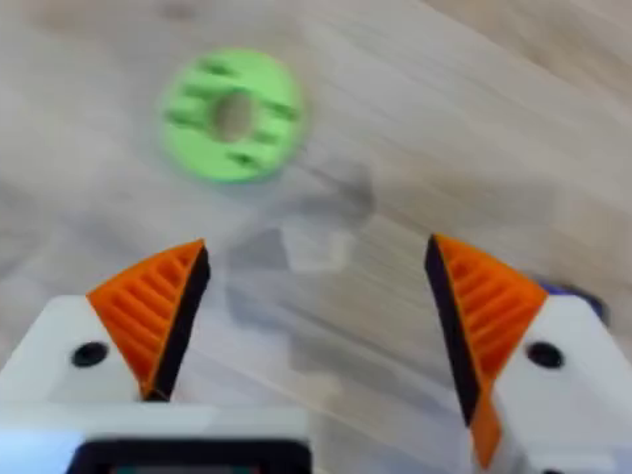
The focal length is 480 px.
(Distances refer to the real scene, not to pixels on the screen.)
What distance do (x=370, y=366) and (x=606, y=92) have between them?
0.249 m

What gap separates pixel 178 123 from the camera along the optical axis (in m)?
0.317

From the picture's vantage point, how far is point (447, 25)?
33.2 centimetres

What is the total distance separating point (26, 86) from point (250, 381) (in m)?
0.265

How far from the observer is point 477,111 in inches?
13.15

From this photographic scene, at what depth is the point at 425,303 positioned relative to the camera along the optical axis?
1.123ft

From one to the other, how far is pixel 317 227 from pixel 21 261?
8.45 inches

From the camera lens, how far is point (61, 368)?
0.164m

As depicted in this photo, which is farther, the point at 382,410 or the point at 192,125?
the point at 382,410

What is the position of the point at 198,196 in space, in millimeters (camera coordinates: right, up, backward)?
(-83, 28, -338)

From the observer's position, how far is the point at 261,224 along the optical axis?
1.111 ft

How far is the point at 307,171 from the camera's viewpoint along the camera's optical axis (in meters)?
0.337

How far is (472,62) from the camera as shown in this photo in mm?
332

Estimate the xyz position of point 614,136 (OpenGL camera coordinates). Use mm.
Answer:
(204, 69, -334)

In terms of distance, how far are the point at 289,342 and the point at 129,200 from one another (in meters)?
0.152

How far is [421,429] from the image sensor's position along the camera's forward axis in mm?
350

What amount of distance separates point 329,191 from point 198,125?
99mm

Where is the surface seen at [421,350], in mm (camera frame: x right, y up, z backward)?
(75, -81, -345)

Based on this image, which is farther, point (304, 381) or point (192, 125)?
point (304, 381)
